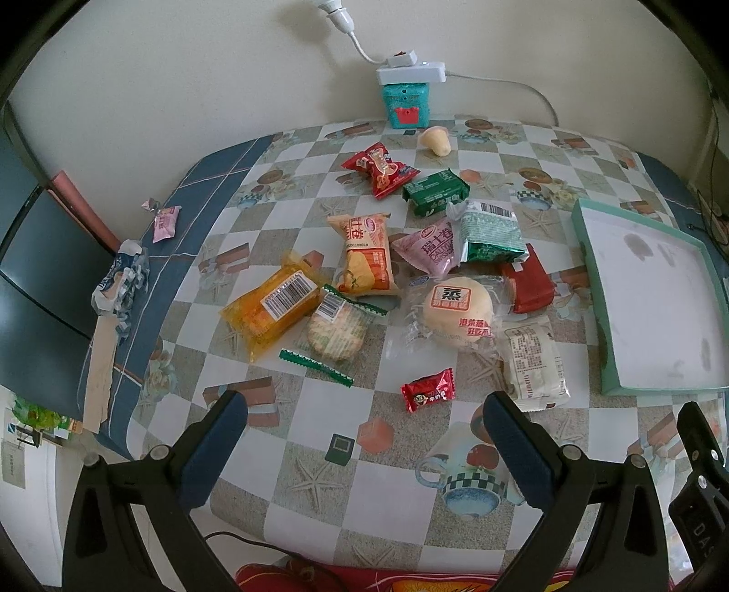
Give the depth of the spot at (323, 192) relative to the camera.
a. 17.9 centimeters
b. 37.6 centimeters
b.
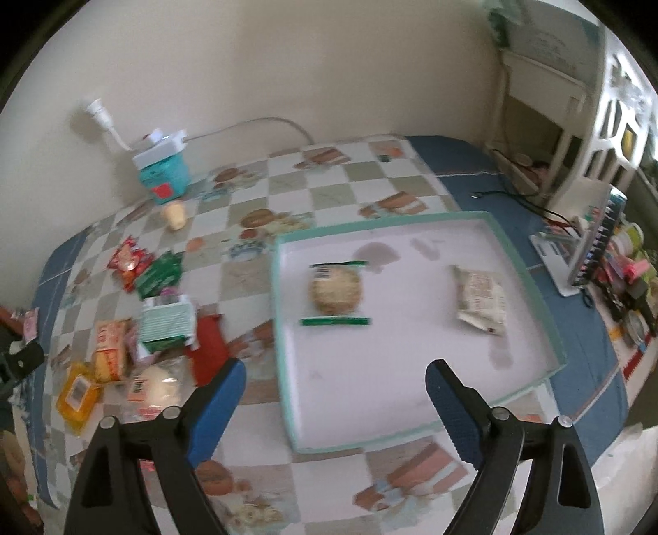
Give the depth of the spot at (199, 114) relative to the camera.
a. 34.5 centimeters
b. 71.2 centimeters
a.
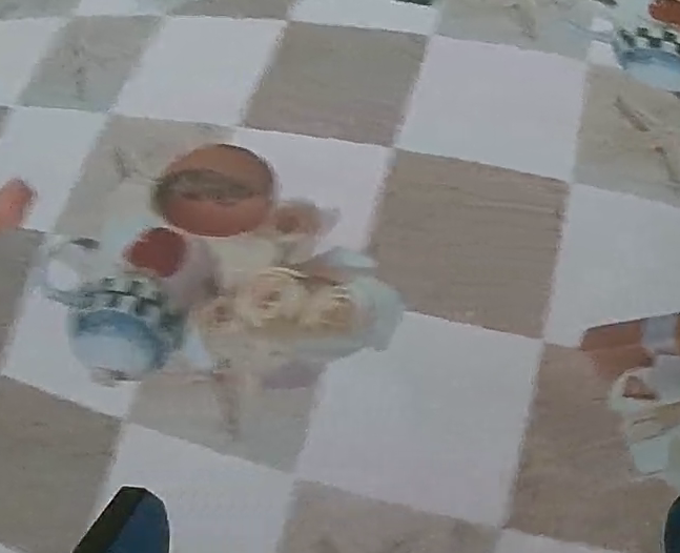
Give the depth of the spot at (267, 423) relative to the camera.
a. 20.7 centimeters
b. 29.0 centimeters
a.
